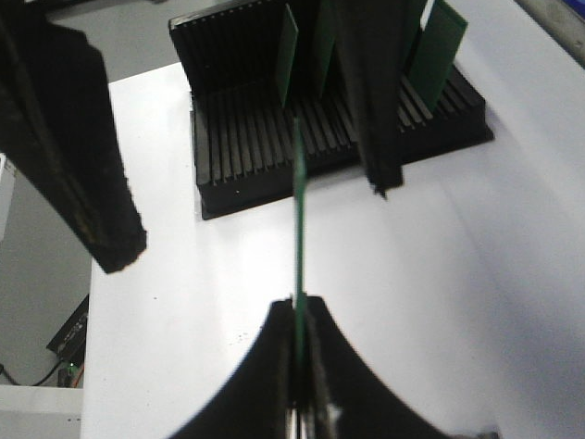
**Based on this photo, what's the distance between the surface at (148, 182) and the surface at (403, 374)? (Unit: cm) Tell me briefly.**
They're about 29.6 centimetres apart.

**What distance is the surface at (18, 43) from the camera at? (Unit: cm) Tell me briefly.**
Estimated at 10.3 centimetres.

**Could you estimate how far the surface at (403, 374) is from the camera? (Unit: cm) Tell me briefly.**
Approximately 30.4 centimetres.

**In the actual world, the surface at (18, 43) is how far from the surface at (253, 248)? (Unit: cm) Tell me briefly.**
The distance is about 28.9 centimetres.

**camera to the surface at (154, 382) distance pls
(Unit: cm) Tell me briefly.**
I'd say 33.3 centimetres.

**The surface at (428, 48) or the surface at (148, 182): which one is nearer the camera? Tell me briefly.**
Going with the surface at (428, 48).

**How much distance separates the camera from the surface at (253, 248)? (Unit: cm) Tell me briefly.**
The depth is 38.4 centimetres.

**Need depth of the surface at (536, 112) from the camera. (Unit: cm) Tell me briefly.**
It's roughly 41.0 centimetres from the lens.

